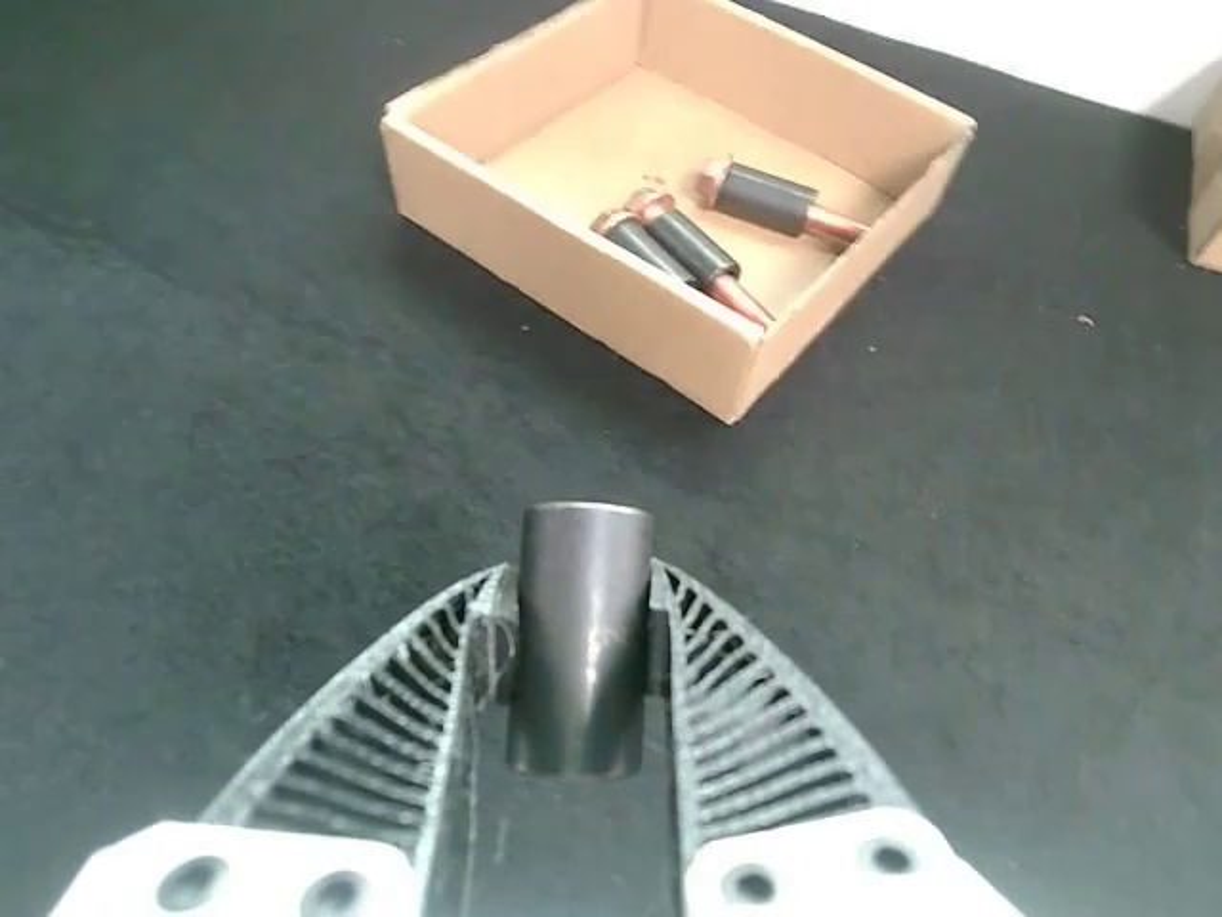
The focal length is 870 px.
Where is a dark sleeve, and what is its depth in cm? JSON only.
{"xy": [577, 652], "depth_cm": 12.1}
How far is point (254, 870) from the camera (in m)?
0.073
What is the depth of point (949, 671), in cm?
24.6
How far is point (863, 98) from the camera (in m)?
0.354
